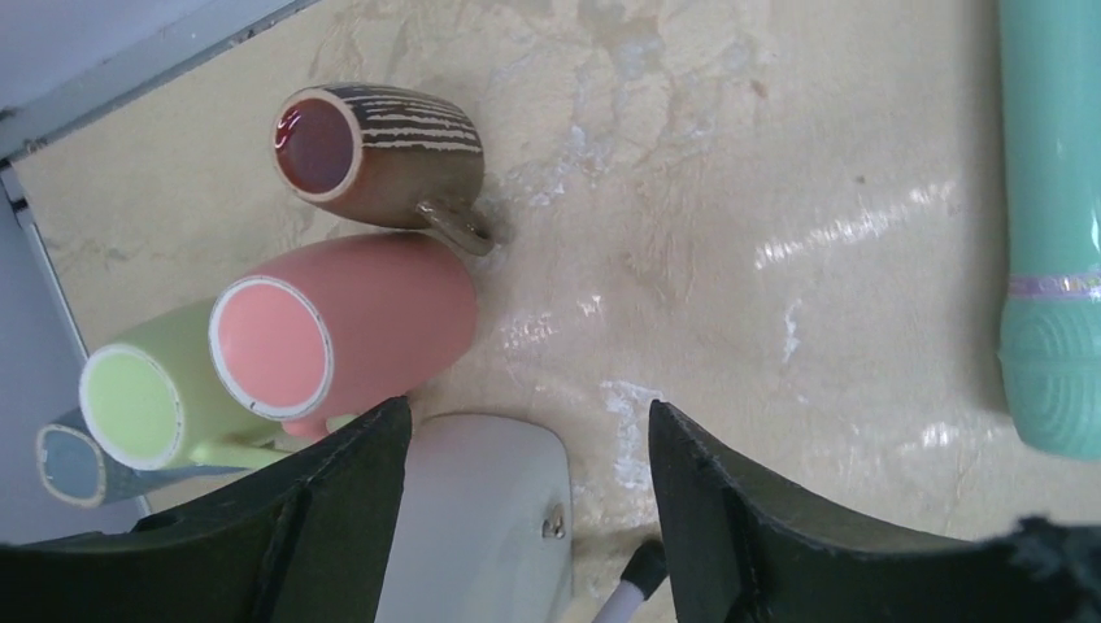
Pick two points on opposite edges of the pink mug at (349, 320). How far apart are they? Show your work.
Actual size ≈ 12.1 cm
Opposite edges: (223, 384), (463, 263)
Apparent size = √((463 − 223)² + (384 − 263)²) = 269 px
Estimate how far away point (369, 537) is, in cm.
11.2
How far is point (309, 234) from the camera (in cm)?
31.5
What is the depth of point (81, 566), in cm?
4.4
